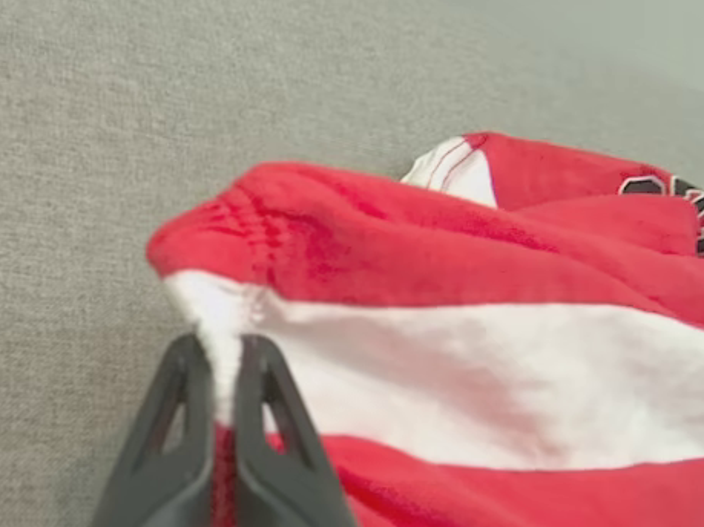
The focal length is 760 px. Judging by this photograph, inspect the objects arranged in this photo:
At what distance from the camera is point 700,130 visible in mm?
511

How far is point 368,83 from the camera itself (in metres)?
0.33

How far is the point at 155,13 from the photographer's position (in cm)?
27.8

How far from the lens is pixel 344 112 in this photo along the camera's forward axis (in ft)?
0.99

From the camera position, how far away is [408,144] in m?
0.31

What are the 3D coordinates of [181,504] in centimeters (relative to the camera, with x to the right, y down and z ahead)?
(-1.7, 2.4, 7.2)

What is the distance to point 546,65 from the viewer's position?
446 millimetres

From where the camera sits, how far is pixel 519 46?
0.44 meters

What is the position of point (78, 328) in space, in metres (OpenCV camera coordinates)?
(-0.071, 0.017, 0.186)

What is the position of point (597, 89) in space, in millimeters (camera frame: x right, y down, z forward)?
(133, -97, 463)

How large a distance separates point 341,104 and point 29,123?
0.13m

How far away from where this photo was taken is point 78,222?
204mm

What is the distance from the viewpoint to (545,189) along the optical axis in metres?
0.29
